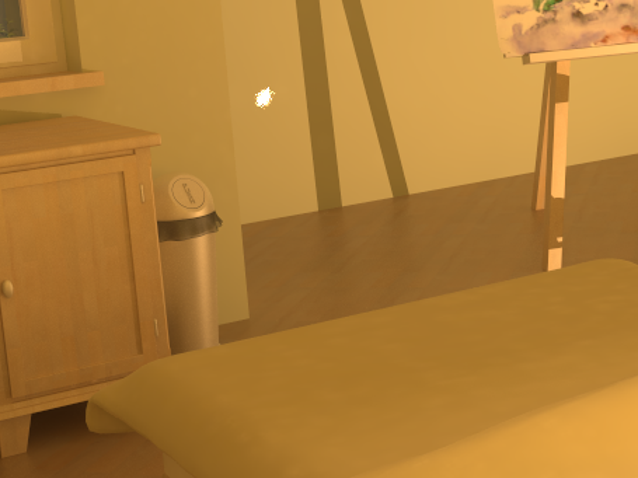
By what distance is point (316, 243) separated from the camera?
4992mm

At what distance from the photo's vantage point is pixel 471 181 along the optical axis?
19.8 ft

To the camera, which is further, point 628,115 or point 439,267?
point 628,115

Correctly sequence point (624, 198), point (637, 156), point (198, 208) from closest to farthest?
1. point (198, 208)
2. point (624, 198)
3. point (637, 156)

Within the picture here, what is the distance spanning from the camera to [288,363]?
2128 millimetres

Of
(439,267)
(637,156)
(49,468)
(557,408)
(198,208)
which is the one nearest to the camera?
(557,408)

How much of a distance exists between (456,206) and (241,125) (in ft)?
3.31

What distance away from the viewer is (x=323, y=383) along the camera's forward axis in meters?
2.01

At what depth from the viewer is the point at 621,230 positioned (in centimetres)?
480

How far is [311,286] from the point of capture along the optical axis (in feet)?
14.2

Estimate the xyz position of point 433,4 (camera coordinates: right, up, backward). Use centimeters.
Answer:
(54, 109, -578)

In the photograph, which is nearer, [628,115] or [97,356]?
[97,356]

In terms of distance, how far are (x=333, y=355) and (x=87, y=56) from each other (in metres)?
1.77

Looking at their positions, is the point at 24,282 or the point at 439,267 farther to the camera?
the point at 439,267

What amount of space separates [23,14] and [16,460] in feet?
4.54

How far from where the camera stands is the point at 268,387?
2.01m

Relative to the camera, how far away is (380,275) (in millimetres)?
4399

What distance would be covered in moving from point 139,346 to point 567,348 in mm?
1310

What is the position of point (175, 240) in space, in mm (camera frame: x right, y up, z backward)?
(-403, -3, -3497)

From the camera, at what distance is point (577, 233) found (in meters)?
4.81

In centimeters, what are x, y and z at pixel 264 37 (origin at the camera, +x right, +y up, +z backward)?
(-24, 88, -539)

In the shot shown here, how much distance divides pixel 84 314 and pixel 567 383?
4.70 feet

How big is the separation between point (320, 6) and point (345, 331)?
343 cm
